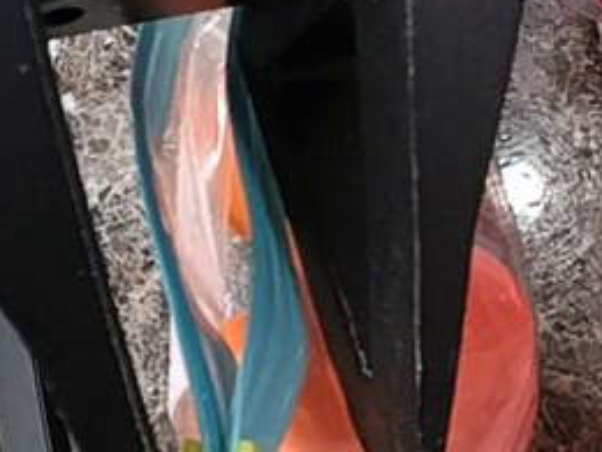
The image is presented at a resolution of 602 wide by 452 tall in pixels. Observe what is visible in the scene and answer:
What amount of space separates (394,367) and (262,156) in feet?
0.129

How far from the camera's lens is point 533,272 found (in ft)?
0.719

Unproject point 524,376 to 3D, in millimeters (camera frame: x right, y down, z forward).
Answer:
(44, 30, 150)

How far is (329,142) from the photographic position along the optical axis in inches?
4.34

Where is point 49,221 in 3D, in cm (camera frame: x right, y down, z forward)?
(-2.2, 0.0, 6.6)

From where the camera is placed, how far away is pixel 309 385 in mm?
127

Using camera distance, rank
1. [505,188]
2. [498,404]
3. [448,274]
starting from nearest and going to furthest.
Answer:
[448,274] < [498,404] < [505,188]

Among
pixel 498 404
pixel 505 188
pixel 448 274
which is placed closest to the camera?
pixel 448 274

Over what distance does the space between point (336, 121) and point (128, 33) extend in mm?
225

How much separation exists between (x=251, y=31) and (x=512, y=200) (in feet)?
0.440

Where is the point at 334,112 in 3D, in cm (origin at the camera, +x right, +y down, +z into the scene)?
(0.5, -1.6, 11.2)

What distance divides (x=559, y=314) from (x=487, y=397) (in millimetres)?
75

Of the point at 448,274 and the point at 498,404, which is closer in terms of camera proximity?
the point at 448,274

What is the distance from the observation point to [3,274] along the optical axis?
0.066 m

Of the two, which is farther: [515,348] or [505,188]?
[505,188]

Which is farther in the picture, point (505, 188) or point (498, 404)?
point (505, 188)

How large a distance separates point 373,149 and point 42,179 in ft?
0.119

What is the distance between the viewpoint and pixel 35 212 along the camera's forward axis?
0.215ft

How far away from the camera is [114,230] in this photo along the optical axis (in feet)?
0.895

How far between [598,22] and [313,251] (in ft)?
0.585

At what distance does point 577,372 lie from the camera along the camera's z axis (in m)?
0.204

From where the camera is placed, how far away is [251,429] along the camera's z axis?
0.090 m

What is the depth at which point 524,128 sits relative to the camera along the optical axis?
238 millimetres
